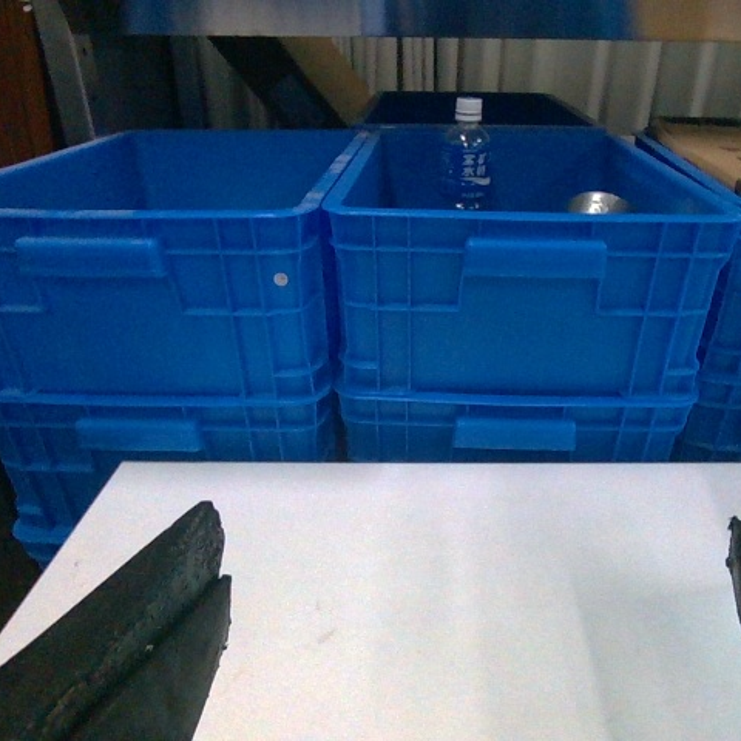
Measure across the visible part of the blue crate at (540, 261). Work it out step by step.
Actual size: about 29.5 cm
Edge pixels: (336, 260), (722, 263)
Apparent size = sqrt((722 - 336)^2 + (263 - 260)^2) = 386 px
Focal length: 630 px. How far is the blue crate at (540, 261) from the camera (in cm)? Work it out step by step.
Distance from the camera = focal length * actual size / apparent size = 630 * 29.5 / 386 = 48.1 cm
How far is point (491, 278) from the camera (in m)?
0.478
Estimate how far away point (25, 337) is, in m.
0.493
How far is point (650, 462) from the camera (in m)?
0.564
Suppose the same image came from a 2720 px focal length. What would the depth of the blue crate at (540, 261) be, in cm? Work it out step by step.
Distance from the camera = focal length * actual size / apparent size = 2720 * 29.5 / 386 = 207.9 cm
